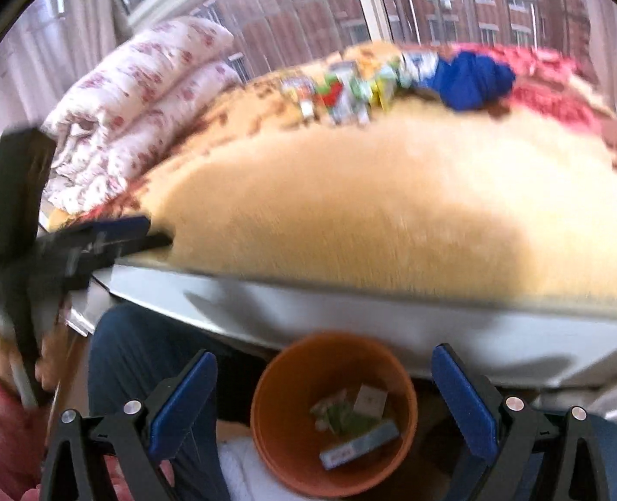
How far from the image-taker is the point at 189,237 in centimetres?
24.3

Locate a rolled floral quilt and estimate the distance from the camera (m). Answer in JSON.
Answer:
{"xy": [136, 101], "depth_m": 0.392}

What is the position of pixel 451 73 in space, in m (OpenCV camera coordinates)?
(0.175, -0.233, 0.249)

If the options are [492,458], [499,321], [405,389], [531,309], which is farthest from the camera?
[405,389]

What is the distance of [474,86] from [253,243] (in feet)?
1.097

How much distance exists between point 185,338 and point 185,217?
0.755 feet

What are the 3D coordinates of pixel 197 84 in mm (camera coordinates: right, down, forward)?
(-288, -432, 544)

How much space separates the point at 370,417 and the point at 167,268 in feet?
1.467

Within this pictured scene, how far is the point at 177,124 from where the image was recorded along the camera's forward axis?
1.672ft

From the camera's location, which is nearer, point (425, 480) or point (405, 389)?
point (405, 389)

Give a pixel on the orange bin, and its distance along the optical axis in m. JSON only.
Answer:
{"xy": [334, 413], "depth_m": 0.467}

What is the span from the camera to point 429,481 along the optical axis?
1.176ft

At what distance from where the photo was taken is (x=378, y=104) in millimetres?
313

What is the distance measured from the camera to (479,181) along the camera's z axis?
15.2 cm

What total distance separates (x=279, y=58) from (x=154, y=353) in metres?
0.950

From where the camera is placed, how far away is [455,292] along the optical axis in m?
0.151

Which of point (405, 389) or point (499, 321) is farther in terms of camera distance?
point (405, 389)

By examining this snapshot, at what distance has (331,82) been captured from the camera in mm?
345

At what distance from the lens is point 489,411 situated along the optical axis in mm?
54

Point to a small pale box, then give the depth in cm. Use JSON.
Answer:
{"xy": [369, 400], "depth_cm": 45.9}

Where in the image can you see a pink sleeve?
(1,413)

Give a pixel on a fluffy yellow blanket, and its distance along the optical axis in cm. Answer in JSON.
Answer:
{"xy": [387, 201], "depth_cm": 16.8}

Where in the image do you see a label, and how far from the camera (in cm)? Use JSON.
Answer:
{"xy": [359, 446], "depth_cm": 34.7}
